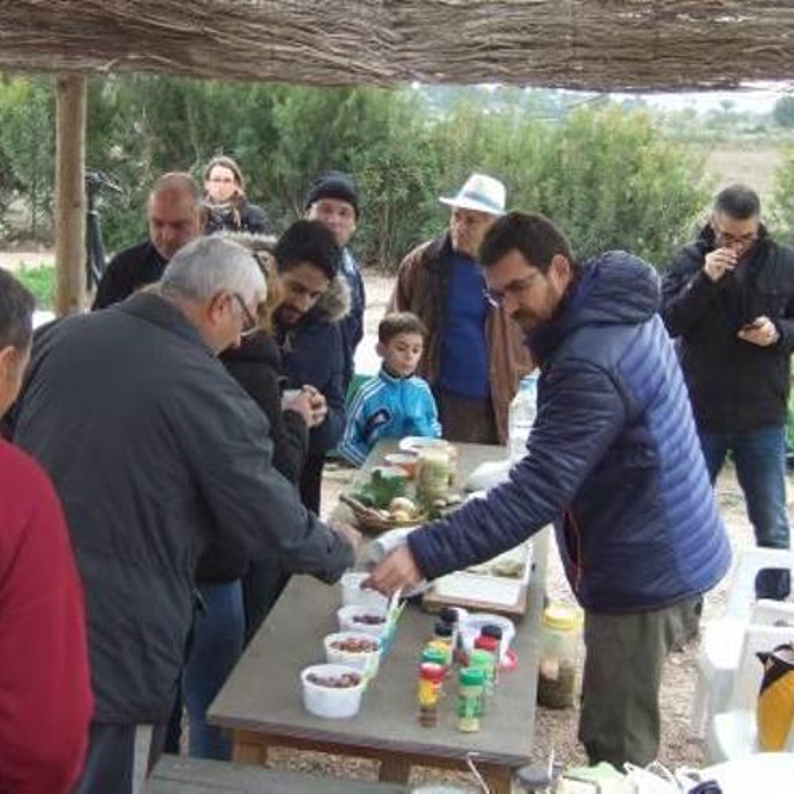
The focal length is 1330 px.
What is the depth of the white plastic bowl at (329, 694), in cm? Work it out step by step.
Opposite edges: (300, 684), (367, 684)
Actual span ≈ 12.7 cm
Apparent span = 367 − 300 = 67 px
Depth = focal length × actual span ÷ apparent span = 1330 × 12.7 ÷ 67 = 252.1 cm
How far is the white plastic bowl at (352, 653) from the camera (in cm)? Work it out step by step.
Opposite edges: (322, 640), (379, 658)
Actual span ≈ 12.0 cm
Apparent span = √((379 − 322)² + (658 − 640)²) = 60 px
Depth = focal length × actual span ÷ apparent span = 1330 × 12.0 ÷ 60 = 266.0 cm
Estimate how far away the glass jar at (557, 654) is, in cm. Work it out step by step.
Opposite edges: (566, 601), (556, 709)
Actual span ≈ 37.7 cm
Apparent span = √((566 − 556)² + (709 − 601)²) = 108 px
Depth = focal length × actual span ÷ apparent span = 1330 × 37.7 ÷ 108 = 464.3 cm
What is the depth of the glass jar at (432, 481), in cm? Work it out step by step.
Opposite edges: (434, 446), (431, 510)
Actual span ≈ 19.2 cm
Apparent span = √((434 − 431)² + (510 − 446)²) = 64 px
Depth = focal length × actual span ÷ apparent span = 1330 × 19.2 ÷ 64 = 399.0 cm
